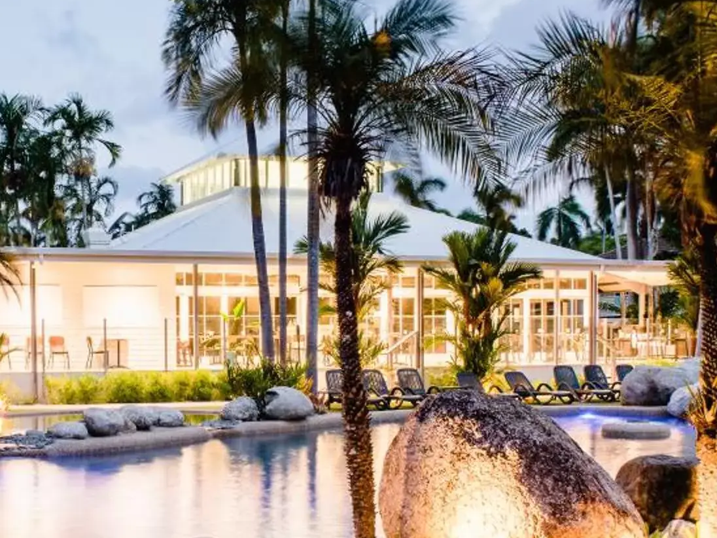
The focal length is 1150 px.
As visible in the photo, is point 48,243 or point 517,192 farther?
point 48,243

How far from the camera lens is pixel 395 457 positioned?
8924 millimetres

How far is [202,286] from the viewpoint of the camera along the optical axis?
1172 inches

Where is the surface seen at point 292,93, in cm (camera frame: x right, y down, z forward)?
(-54, -139, 918)

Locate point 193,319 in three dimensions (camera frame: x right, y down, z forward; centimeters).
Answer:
(-398, 123, 2744)

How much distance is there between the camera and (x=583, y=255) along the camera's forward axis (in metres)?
30.5

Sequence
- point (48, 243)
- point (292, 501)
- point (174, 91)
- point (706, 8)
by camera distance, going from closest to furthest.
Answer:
1. point (706, 8)
2. point (292, 501)
3. point (174, 91)
4. point (48, 243)

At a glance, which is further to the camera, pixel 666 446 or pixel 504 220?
pixel 504 220

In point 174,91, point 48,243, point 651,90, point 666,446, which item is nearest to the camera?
point 651,90

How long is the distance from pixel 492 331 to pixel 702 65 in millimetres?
17102

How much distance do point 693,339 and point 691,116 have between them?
2186 centimetres

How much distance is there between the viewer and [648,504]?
10.4 m

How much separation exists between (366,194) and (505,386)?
461 inches

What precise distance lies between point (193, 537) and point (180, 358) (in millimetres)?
19058

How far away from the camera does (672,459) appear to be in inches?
416

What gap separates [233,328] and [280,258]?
5.82 meters

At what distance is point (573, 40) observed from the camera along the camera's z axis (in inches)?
397

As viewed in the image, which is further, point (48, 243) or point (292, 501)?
point (48, 243)

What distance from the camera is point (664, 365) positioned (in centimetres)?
2656

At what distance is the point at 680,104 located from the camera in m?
9.11

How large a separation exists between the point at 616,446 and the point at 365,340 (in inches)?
332

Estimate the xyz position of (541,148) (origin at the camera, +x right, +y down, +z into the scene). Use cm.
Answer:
(152, -103, 1040)

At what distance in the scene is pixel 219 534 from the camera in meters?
11.1
